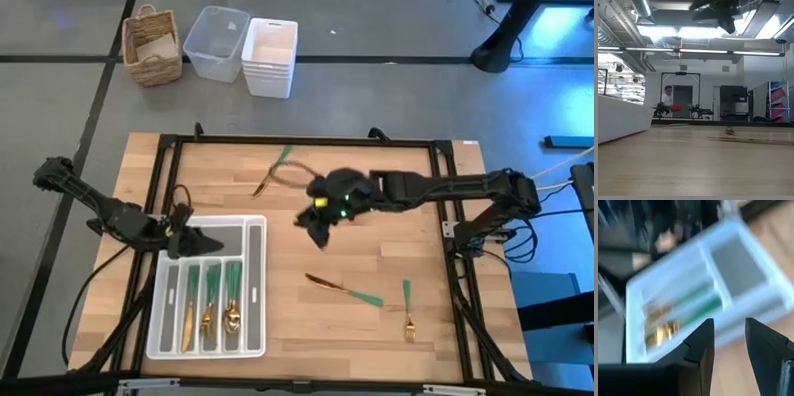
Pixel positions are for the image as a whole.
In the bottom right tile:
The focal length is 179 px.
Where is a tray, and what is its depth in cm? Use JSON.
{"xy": [702, 293], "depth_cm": 42.1}
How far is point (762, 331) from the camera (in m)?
0.084
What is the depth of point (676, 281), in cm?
48.3
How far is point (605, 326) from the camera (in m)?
2.011
